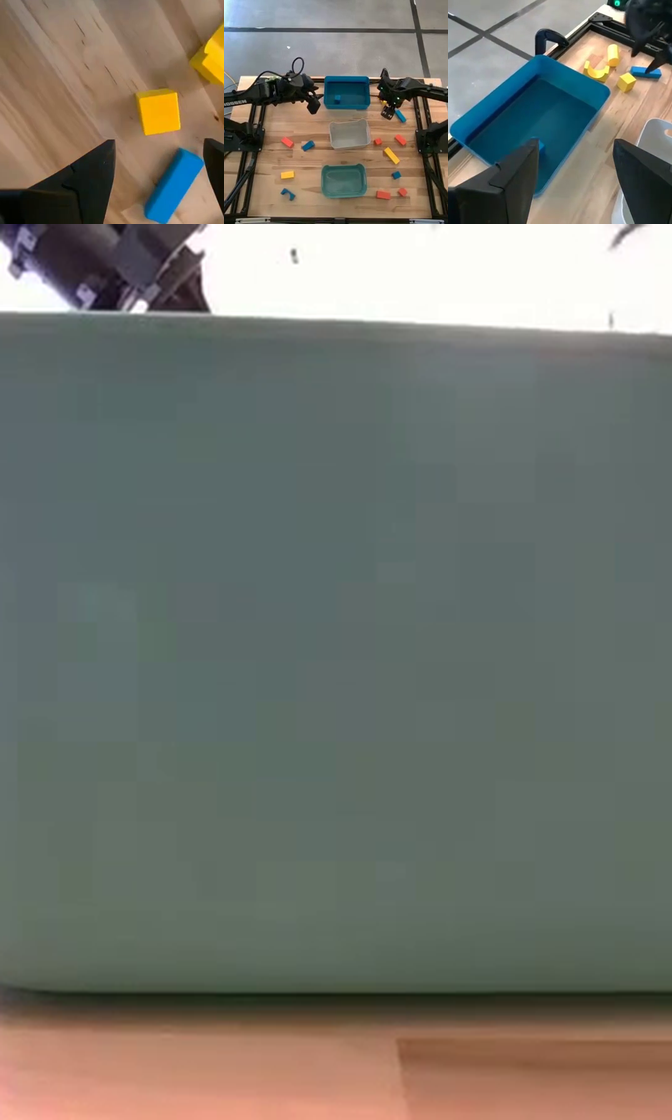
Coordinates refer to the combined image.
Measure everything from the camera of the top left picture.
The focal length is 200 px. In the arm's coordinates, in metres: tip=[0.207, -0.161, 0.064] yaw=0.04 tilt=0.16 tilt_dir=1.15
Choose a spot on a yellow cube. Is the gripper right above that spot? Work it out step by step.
Yellow cube: at (158, 111)
Going straight down, the gripper lands at: (151, 124)
Offset right in the image ≈ 0.004 m
Offset up in the image ≈ 0.010 m
Image right, in the arm's axes = (cos(yaw), sin(yaw)) = (cos(0.04), sin(0.04)) = (0.999, 0.040)
Image up, in the arm's axes = (-sin(yaw), cos(yaw)) = (-0.040, 0.999)
Move = offset right * image right + offset up * image up = 0.004 * (0.999, 0.040) + 0.010 * (-0.040, 0.999) = (0.004, 0.010) m
Goal = tip + move = (0.207, -0.161) + (0.004, 0.010) = (0.211, -0.151) m
Length of the move = sqrt(0.004^2 + 0.010^2) = 0.011 m
Lined up (within 0.02 m)? 0.011 < 0.02, so yes
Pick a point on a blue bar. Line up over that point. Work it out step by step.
Blue bar: at (174, 184)
Going straight down, the gripper lands at: (151, 124)
Offset right in the image ≈ 0.024 m
Offset up in the image ≈ -0.065 m
Image right, in the arm's axes = (cos(yaw), sin(yaw)) = (cos(0.04), sin(0.04)) = (0.999, 0.040)
Image up, in the arm's axes = (-sin(yaw), cos(yaw)) = (-0.040, 0.999)
Move = offset right * image right + offset up * image up = 0.024 * (0.999, 0.040) + (-0.065) * (-0.040, 0.999) = (0.027, -0.064) m
Goal = tip + move = (0.207, -0.161) + (0.027, -0.064) = (0.234, -0.225) m
Length of the move = sqrt(0.027^2 + (-0.064)^2) = 0.069 m
Already lined up (within 0.02 m)? 0.069 >= 0.02, so no
